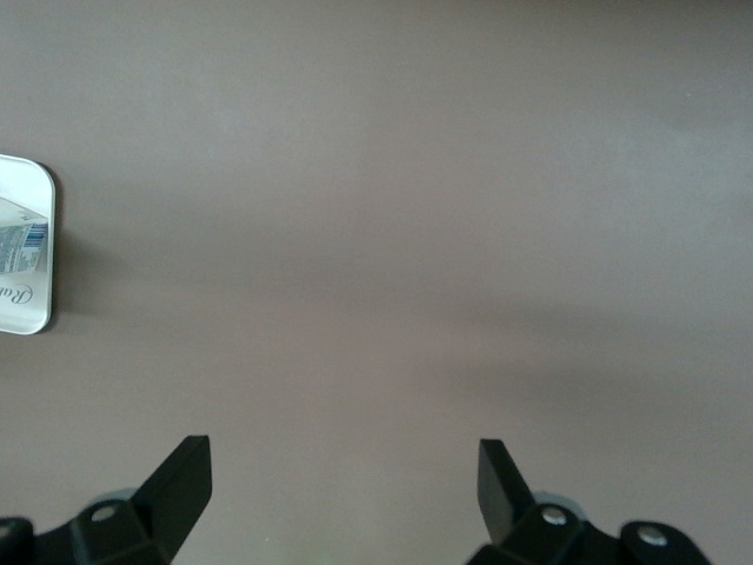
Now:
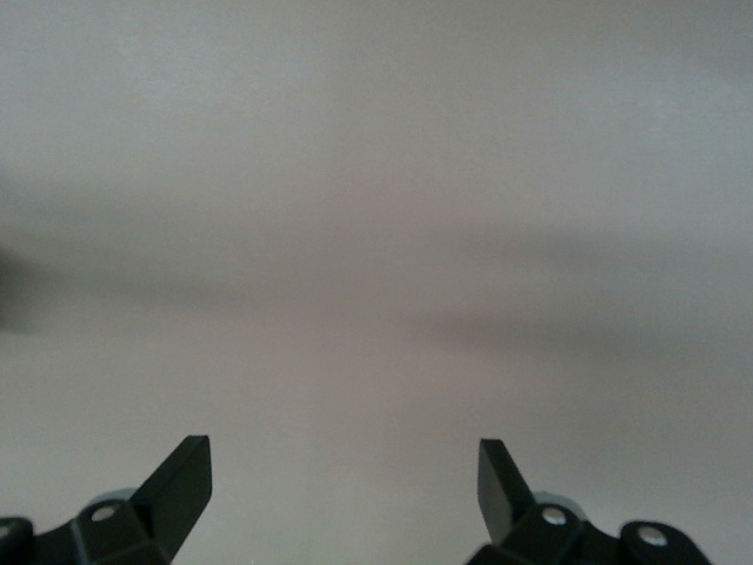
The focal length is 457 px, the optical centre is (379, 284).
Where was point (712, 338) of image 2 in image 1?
[670, 334]
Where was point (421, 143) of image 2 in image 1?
[433, 165]
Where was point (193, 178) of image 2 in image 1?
[247, 187]
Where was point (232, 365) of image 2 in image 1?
[265, 348]
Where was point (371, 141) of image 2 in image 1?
[393, 163]
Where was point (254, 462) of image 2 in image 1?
[277, 438]
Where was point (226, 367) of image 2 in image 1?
[260, 350]
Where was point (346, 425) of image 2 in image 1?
[360, 405]
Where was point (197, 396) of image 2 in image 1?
[231, 375]
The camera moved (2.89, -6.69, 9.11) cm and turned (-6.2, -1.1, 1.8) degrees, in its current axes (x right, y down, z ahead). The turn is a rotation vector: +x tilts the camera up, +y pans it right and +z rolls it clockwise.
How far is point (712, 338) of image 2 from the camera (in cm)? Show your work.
Match in image 1: (670, 334)
Lens distortion: small
Corrected for the turn = (670, 334) rotated by (6.2, 1.1, -1.8) degrees = (682, 275)
Disparity in y = 275 - 338 = -63 px
Pixels from centre = 275 - 284 = -9 px
Depth = (focal length * move down - pixels from centre * move ahead) / disparity = (457 * (-6.69) - (-9) * 9.11) / (-63) = (-3057.33 - (-81.99)) / (-63) = -2975.34 / (-63) = 47.2 cm
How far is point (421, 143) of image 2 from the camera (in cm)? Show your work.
Match in image 1: (433, 165)
Lens distortion: small
Corrected for the turn = (433, 165) rotated by (6.2, 1.1, -1.8) degrees = (439, 108)
Disparity in y = 108 - 143 = -35 px
Pixels from centre = 108 - 284 = -176 px
Depth = (focal length * move down - pixels from centre * move ahead) / disparity = (457 * (-6.69) - (-176) * 9.11) / (-35) = (-3057.33 - (-1603.36)) / (-35) = -1453.97 / (-35) = 41.5 cm
